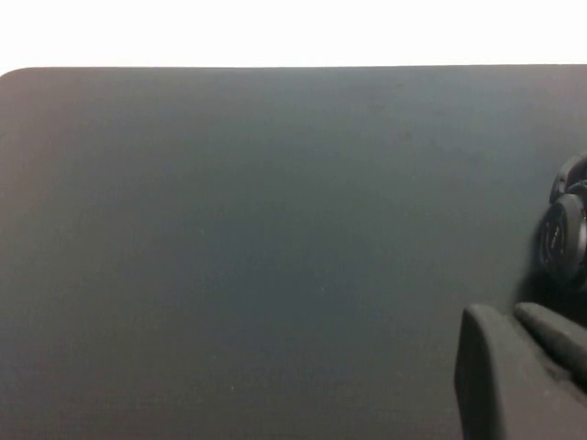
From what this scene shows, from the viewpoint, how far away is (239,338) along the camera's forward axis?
0.285m

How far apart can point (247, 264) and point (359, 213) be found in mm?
81

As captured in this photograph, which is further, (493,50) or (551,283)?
(493,50)

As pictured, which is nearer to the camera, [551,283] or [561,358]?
[561,358]

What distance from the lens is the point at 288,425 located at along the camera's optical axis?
0.245 m

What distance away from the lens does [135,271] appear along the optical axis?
13.07 inches

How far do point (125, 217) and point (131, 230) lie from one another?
16 millimetres

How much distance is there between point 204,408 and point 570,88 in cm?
39.9

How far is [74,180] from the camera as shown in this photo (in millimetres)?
416

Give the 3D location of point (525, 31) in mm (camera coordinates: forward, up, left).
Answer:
(520, 179, -212)

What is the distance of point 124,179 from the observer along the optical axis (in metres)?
0.412

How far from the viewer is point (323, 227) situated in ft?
1.144

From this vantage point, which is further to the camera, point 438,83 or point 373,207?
point 438,83

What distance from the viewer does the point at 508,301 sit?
28.5 centimetres

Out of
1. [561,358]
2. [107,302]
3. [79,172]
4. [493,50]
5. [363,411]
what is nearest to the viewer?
[561,358]

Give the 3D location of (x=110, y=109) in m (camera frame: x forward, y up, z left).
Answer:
(0.499, 0.103, 0.165)

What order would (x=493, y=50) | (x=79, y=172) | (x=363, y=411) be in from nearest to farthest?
1. (x=363, y=411)
2. (x=79, y=172)
3. (x=493, y=50)

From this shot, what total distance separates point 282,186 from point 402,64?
0.768 feet

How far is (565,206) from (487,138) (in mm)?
144

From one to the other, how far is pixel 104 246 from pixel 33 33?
0.353 metres

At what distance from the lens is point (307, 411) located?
0.249 meters

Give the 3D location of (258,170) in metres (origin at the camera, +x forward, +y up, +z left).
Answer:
(0.407, 0.041, 0.027)

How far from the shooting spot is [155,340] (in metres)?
0.290
